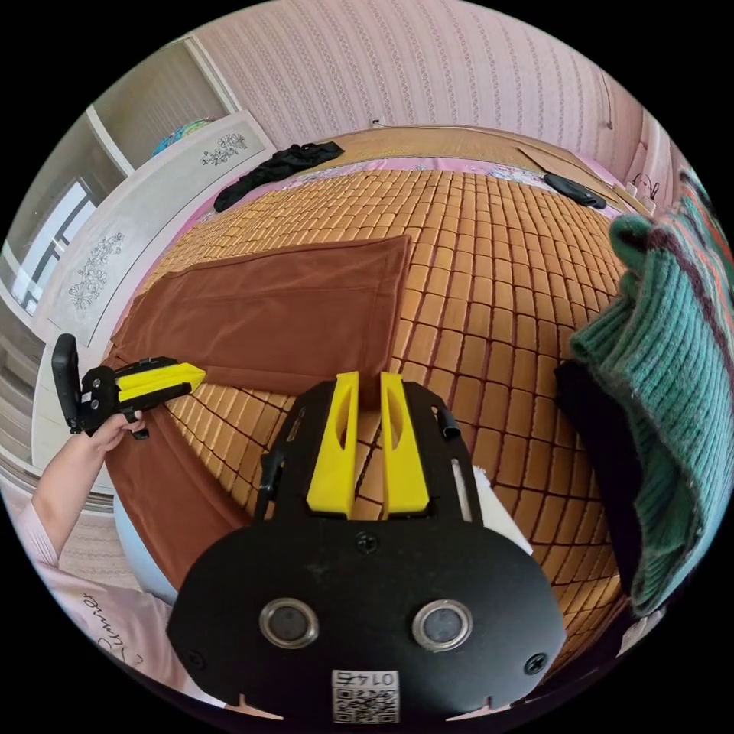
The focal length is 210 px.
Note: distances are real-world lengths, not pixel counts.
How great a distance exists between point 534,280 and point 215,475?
0.398 meters

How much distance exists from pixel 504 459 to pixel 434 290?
0.536 ft

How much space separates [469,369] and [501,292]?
3.79 inches

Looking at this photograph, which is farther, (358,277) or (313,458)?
(358,277)

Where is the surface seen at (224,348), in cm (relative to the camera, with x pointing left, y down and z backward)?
(17.9, -3.2, -24.0)

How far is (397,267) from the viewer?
0.213 m

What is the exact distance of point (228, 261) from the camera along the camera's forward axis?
0.339m

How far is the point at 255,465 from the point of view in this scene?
0.173 meters

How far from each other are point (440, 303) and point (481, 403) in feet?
0.329

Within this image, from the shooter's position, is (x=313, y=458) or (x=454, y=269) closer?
(x=313, y=458)

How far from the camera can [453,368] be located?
166 millimetres

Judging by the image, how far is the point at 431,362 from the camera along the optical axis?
172 mm

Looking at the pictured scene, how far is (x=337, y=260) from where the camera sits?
247mm

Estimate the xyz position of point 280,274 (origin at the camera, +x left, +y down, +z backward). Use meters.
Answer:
(0.116, -0.138, -0.267)

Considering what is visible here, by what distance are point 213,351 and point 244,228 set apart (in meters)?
0.371

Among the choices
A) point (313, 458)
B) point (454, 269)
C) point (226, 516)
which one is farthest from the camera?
point (454, 269)

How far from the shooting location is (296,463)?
6.9cm

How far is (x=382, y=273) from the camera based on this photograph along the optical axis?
215 millimetres

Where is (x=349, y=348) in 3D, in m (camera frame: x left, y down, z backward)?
(0.013, -0.022, -0.188)

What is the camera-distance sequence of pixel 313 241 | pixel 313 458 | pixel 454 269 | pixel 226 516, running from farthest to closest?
pixel 313 241, pixel 454 269, pixel 226 516, pixel 313 458

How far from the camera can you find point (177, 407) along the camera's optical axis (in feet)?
0.756

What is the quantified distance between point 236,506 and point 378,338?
0.671 ft

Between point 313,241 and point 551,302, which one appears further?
point 313,241
